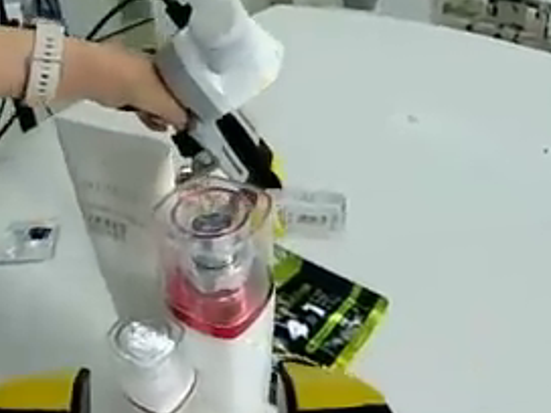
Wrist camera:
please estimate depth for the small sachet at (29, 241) About 36.1 centimeters.
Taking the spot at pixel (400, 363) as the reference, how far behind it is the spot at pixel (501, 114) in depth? About 29.9 centimeters.
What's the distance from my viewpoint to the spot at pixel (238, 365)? About 17.8 centimeters.
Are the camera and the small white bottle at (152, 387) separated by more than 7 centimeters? Yes.
